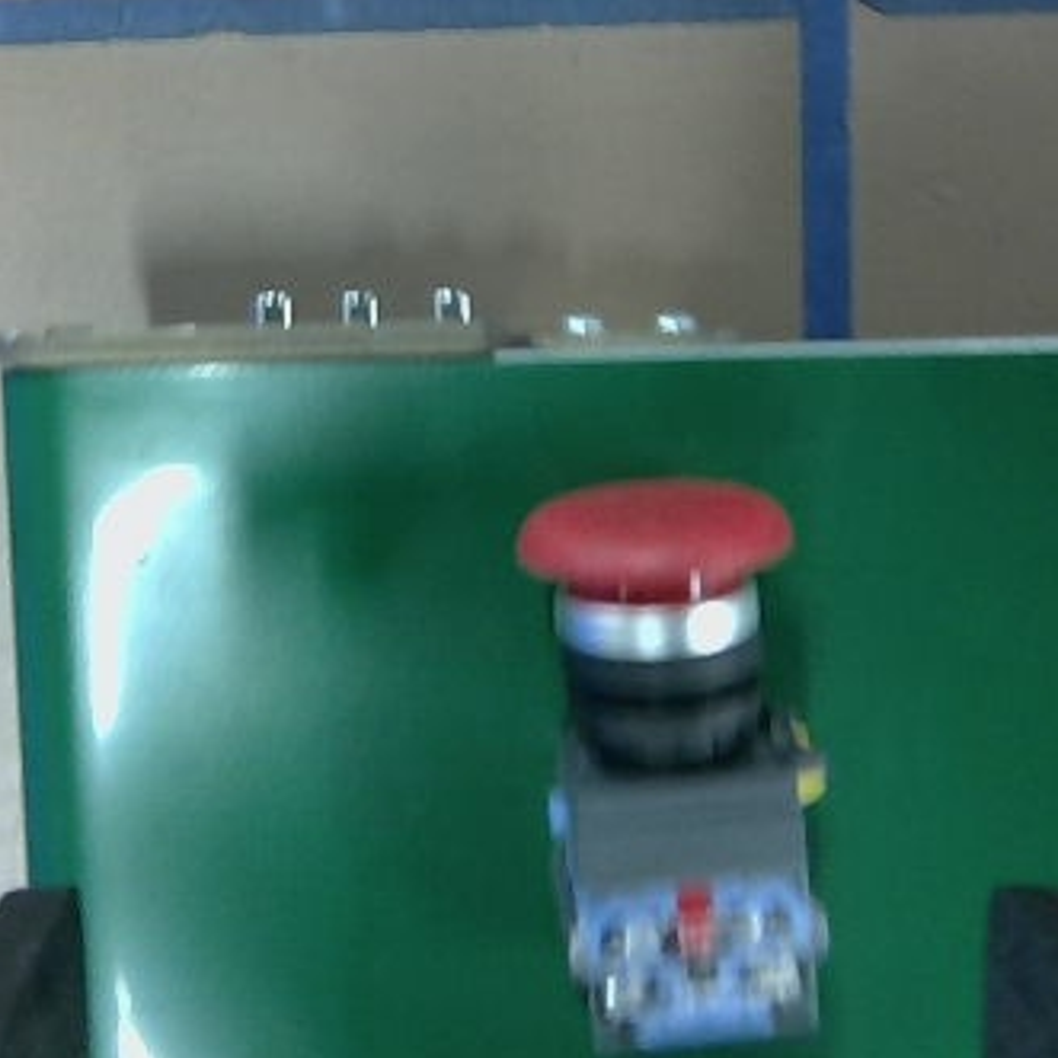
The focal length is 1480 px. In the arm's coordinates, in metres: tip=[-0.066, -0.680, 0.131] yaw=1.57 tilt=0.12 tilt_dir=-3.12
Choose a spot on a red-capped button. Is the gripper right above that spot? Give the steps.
Red-capped button: at (628, 541)
Where the gripper would land: (517, 747)
Offset right in the image ≈ 0.018 m
Offset up in the image ≈ 0.033 m
Image right, in the arm's axes = (cos(yaw), sin(yaw)) = (cos(1.57), sin(1.57)) = (0.001, 1.000)
Image up, in the arm's axes = (-sin(yaw), cos(yaw)) = (-1.000, 0.001)
Move = offset right * image right + offset up * image up = 0.018 * (0.001, 1.000) + 0.033 * (-1.000, 0.001) = (-0.033, 0.018) m
Target = tip + move = (-0.066, -0.680) + (-0.033, 0.018) = (-0.099, -0.662) m
Length of the move = sqrt((-0.033)^2 + 0.018^2) = 0.038 m
Lined up (within 0.02 m)? 0.038 >= 0.02, so no
